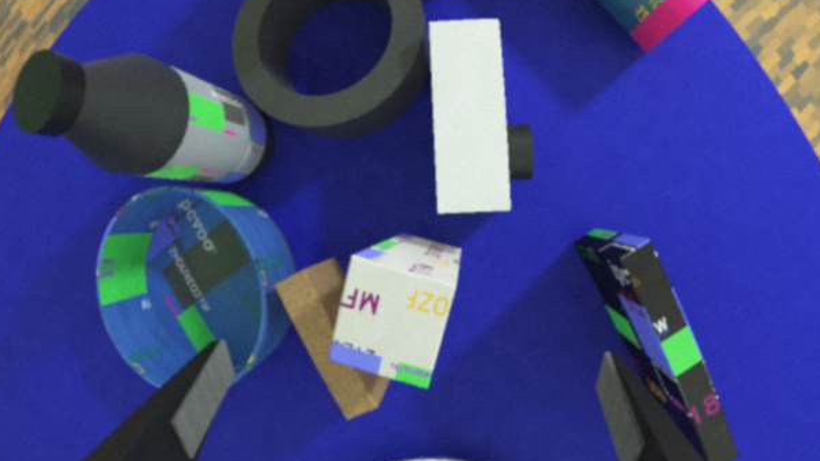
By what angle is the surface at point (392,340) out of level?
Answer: 0 deg
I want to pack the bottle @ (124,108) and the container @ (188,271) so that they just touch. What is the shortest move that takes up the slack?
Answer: 0.5 centimetres
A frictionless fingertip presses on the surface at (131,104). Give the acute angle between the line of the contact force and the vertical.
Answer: 68 deg
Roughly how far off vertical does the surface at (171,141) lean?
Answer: 0 deg
